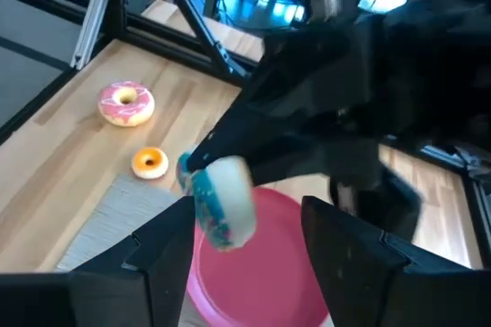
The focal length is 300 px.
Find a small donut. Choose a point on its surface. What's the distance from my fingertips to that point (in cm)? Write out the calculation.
Where the fingertips would meet: at (255, 213), depth ≈ 10.9 cm
Small donut: at (220, 207), depth ≈ 10.2 cm
Ahead = object depth − fingertip depth = 10.2 − 10.9 = -0.7 cm
Right of the fingertips ≈ -1.3 cm
Down from the fingertips ≈ -0.3 cm
Total distance = √(ahead² + right² + down²) = √((-0.7)² + (-1.3)² + (-0.3)²) = 1.5 cm
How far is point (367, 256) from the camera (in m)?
0.066
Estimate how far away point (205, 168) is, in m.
0.105
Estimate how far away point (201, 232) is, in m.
0.375
